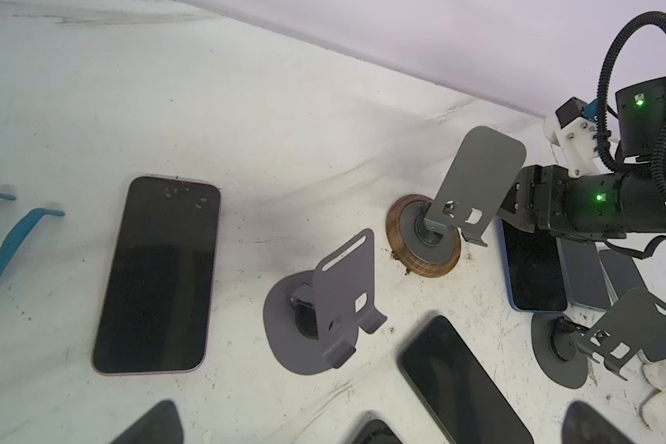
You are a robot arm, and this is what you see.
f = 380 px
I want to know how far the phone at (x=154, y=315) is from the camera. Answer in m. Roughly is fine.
Somewhere near 0.28 m.
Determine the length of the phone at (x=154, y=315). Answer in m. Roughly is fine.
I'd put the phone at (x=154, y=315) at 0.14 m.
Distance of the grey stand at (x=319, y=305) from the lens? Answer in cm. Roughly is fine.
Roughly 25 cm from the viewpoint.
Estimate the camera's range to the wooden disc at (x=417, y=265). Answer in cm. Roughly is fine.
40 cm, roughly.
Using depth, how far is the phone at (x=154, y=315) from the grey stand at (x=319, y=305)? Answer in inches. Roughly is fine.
Approximately 5 in.
